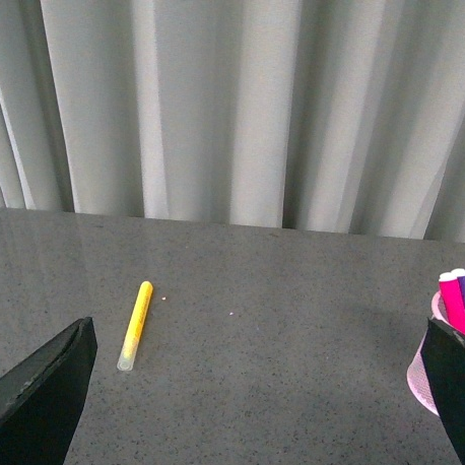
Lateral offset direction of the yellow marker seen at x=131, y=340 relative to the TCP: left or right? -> left
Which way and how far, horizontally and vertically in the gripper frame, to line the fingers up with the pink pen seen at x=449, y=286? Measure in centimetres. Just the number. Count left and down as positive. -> -18.0, 12.1
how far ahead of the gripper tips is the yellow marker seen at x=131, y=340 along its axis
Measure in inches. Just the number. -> 9.8
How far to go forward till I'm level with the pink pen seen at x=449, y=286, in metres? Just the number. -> 0.192
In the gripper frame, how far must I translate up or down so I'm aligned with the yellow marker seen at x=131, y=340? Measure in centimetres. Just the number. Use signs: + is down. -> 23.0
